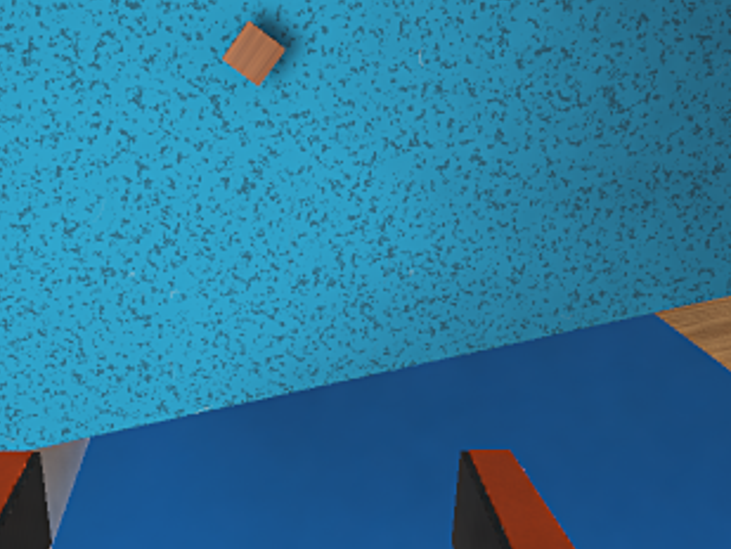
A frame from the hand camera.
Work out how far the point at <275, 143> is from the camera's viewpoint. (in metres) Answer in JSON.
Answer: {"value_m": 0.388}
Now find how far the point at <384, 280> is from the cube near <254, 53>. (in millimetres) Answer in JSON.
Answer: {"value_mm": 167}
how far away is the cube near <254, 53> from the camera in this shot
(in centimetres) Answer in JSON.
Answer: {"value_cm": 34.3}
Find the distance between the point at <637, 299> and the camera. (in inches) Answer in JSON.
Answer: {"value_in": 18.6}
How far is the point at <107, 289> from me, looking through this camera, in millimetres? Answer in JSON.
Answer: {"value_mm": 404}
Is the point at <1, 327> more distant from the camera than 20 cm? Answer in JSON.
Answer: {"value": true}
